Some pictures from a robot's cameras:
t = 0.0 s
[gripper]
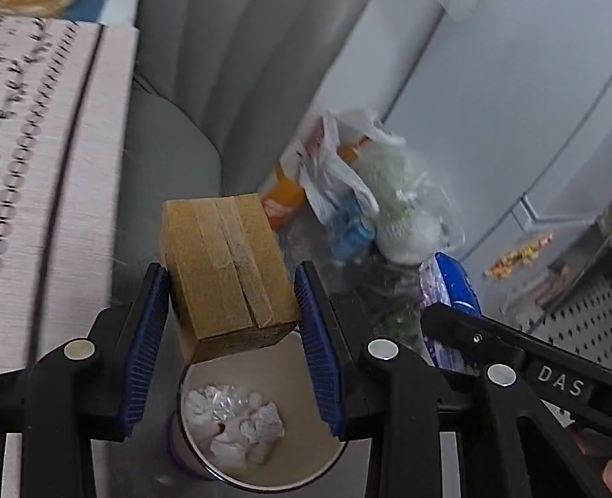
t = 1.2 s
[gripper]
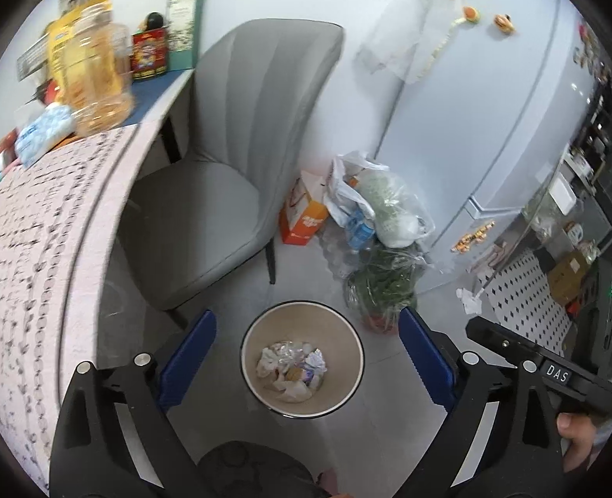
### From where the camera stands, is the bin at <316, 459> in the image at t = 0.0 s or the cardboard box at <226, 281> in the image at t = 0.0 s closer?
The cardboard box.

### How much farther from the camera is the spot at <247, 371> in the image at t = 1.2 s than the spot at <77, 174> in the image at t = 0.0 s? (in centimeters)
17.4 cm.

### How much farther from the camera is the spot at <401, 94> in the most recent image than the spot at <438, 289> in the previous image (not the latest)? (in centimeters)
51.7 cm.

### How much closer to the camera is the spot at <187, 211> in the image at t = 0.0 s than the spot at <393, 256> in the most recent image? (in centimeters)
62.4 cm.

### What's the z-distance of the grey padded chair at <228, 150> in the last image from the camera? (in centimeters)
~65.2 cm.

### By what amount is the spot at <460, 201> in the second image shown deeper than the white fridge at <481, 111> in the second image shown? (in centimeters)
~16.9 cm.

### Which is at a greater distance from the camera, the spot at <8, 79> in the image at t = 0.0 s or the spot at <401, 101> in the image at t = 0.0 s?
The spot at <401, 101> in the image at t = 0.0 s.

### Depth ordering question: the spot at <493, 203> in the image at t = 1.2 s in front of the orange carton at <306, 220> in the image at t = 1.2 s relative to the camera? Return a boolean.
True

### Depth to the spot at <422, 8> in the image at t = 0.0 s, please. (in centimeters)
~88.1 cm.

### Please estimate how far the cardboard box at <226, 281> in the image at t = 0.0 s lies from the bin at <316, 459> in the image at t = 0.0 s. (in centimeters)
~51.9 cm.

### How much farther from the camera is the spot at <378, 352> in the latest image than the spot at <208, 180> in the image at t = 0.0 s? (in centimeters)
21.5 cm.

